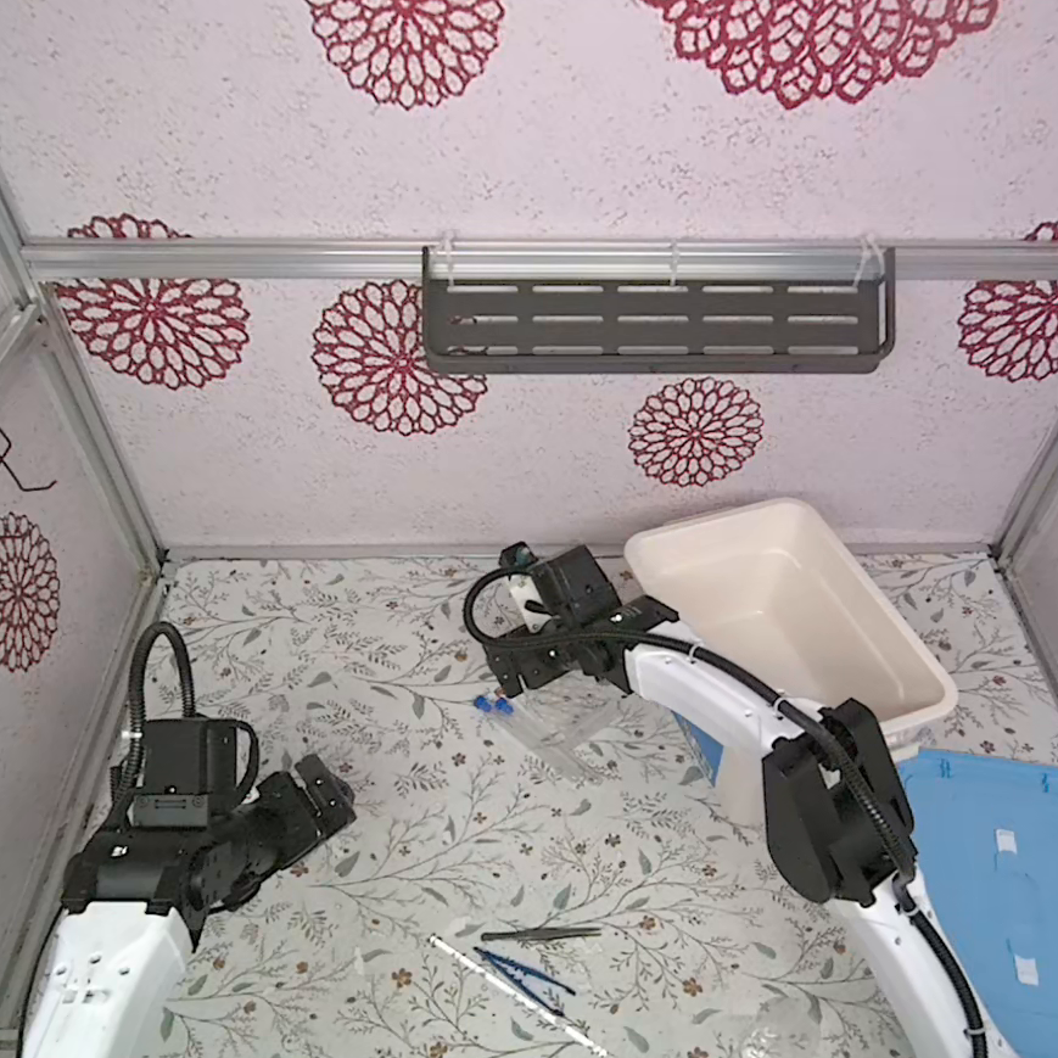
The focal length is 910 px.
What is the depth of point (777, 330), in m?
0.953
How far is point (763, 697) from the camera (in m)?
0.690
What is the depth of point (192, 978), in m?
0.875
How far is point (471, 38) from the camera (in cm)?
80.9
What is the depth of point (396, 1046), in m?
0.835
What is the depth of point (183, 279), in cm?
98.4
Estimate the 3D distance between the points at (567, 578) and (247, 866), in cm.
37.0
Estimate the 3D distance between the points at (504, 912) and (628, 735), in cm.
25.3
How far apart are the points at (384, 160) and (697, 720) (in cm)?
62.3
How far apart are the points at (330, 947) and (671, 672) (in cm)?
44.6
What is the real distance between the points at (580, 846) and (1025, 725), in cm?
55.1
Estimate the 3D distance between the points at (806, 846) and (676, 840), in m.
0.338
